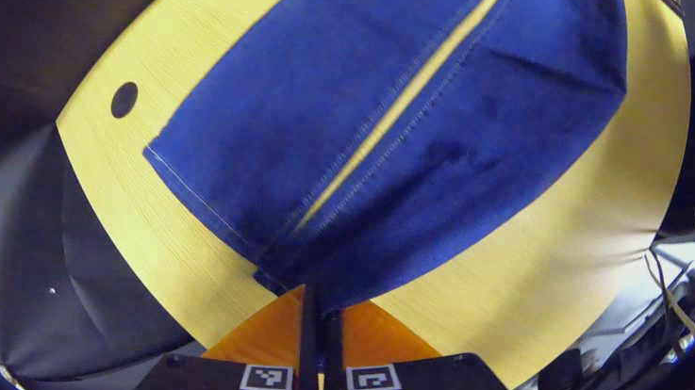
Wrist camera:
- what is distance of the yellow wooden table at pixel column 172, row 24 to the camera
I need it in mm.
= 305
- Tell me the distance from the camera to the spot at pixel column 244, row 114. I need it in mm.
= 276
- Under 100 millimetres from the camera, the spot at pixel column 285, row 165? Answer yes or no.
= No
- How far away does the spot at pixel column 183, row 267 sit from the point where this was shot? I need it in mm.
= 276
